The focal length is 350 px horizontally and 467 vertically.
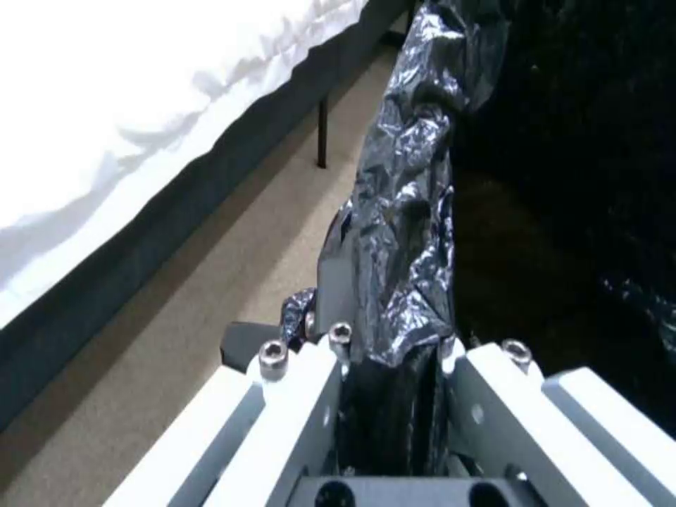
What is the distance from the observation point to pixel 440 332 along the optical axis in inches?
3.68

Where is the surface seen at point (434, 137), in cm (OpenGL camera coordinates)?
(3.5, 3.1, -12.6)

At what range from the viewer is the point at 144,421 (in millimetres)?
555

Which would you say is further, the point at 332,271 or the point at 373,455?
the point at 332,271

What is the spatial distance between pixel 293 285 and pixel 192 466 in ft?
2.285

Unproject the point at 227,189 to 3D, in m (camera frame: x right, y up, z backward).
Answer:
(-0.183, 0.078, -0.570)

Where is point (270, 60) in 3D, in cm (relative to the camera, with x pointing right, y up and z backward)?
(-9.9, 21.2, -50.9)

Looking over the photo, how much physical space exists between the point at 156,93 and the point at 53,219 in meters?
0.130

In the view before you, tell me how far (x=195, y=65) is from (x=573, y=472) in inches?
16.57

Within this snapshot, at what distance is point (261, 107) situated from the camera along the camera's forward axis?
0.594 metres

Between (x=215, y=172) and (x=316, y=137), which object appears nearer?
(x=215, y=172)

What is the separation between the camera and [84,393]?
0.572 metres

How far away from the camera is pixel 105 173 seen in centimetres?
30.6

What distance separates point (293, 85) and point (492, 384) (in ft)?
2.195

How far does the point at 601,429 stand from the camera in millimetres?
67

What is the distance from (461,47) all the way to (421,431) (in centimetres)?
11.8

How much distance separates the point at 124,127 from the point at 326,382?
0.324m

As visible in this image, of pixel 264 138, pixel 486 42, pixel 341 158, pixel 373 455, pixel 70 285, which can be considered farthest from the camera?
pixel 341 158

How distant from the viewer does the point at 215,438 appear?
0.067m

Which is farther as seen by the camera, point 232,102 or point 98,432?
point 98,432

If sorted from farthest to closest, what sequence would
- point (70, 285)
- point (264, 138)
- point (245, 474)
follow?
point (264, 138) → point (70, 285) → point (245, 474)

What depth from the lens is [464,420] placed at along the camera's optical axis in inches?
3.47

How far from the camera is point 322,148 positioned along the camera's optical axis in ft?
3.285
